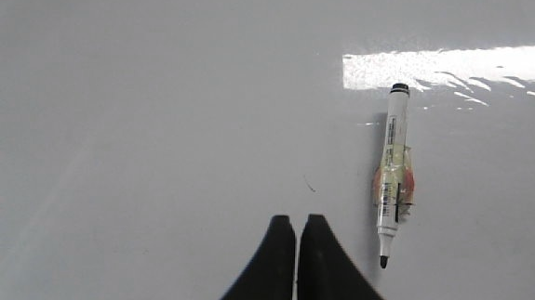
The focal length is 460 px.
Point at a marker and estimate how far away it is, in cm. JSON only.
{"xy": [394, 150], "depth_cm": 33.6}
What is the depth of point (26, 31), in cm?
41.4
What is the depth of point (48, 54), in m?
0.404
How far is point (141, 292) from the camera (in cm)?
32.2
